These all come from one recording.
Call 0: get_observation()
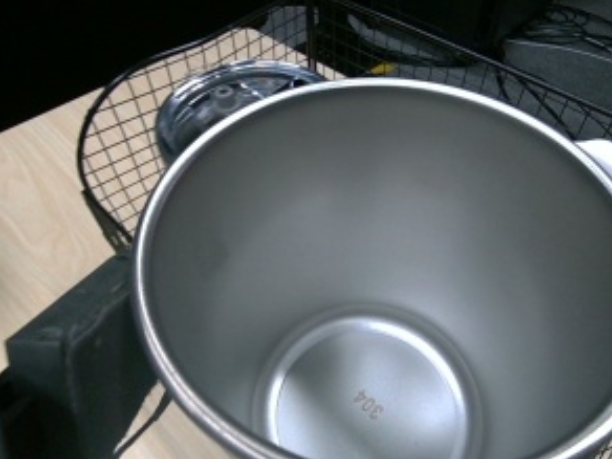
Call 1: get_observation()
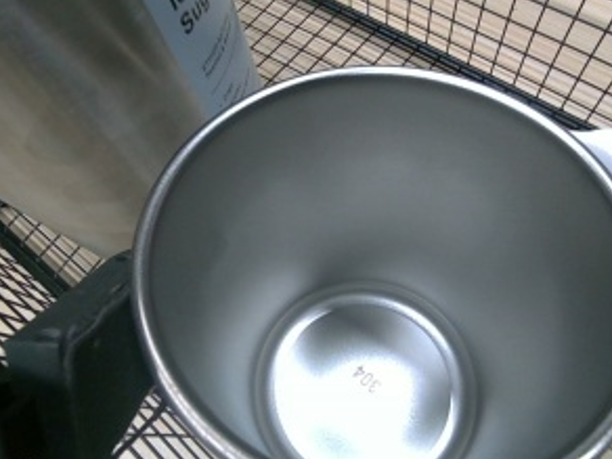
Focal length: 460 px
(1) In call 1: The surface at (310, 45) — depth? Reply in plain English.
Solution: It's about 25cm away.
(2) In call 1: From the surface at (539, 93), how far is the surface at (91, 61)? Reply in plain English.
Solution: Roughly 21cm in a straight line.
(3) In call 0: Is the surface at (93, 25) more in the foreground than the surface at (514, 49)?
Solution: Yes.
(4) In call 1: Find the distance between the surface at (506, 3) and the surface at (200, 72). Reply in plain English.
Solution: Close to 22cm.
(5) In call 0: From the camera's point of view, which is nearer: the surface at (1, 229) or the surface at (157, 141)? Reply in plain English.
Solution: The surface at (157, 141) is in front.
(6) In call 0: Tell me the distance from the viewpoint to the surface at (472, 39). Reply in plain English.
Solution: Close to 150cm.
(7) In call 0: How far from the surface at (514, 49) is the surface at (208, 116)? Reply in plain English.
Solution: approx 189cm
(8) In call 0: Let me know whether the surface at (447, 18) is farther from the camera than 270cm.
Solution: No.
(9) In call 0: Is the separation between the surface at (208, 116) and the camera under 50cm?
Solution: Yes.
